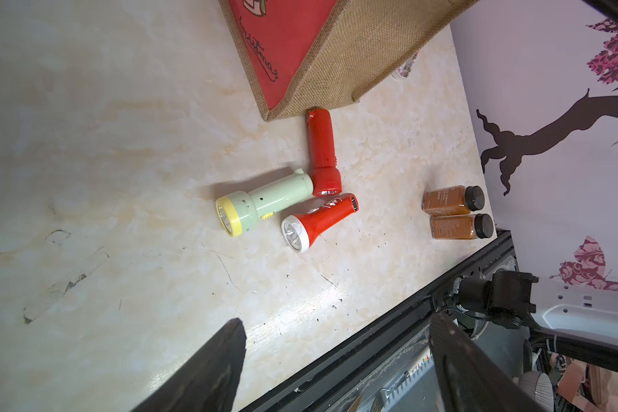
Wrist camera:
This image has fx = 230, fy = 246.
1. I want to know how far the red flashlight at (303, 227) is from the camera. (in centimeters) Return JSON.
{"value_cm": 29}
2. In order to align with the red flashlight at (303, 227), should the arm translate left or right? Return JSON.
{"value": "left"}
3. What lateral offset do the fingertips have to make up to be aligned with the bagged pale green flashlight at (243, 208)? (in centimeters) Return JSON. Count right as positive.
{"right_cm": -10}
